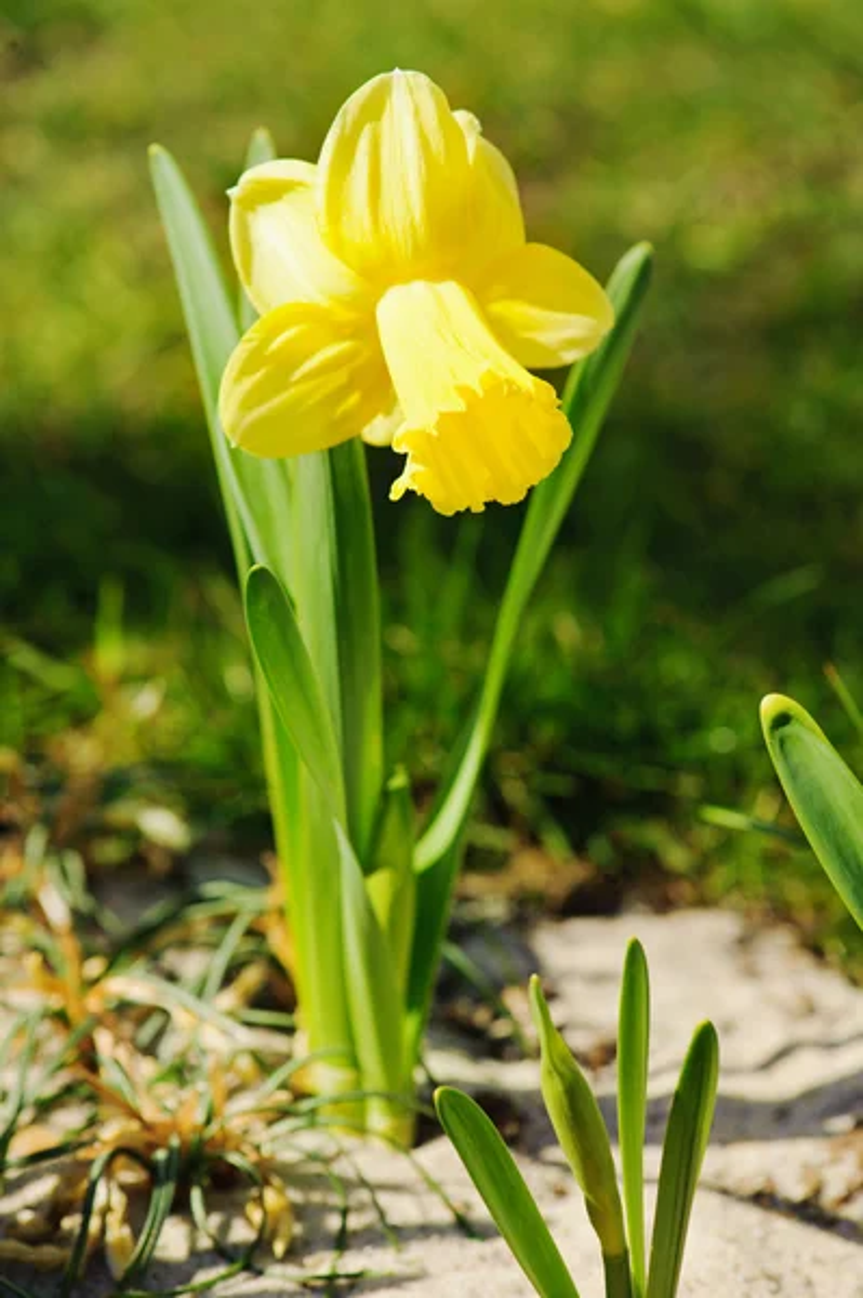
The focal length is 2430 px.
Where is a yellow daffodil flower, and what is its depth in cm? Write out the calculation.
Location: (403, 301)
Edge pixels: (334, 124), (489, 500)
Size in the image = √((489 - 334)² + (500 - 124)²) = 407 px
Actual size ≈ 7.3 cm
Depth = focal length × actual size / size in the image = 2430 × 7.3 / 407 = 43.6 cm
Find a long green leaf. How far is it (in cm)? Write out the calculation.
Location: (288, 552)
Edge pixels: (158, 150), (347, 1084)
Size in the image = √((347 - 158)² + (1084 - 150)²) = 953 px
Actual size ≈ 20.0 cm
Depth = focal length × actual size / size in the image = 2430 × 20.0 / 953 = 51.0 cm
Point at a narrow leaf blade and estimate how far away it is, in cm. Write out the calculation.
Location: (520, 583)
Edge pixels: (416, 1043), (643, 245)
Size in the image = √((643 - 416)² + (1043 - 245)²) = 830 px
Actual size ≈ 17.4 cm
Depth = focal length × actual size / size in the image = 2430 × 17.4 / 830 = 50.9 cm
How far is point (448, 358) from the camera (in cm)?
42.0
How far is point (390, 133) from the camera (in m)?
0.433
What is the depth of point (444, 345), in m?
0.423
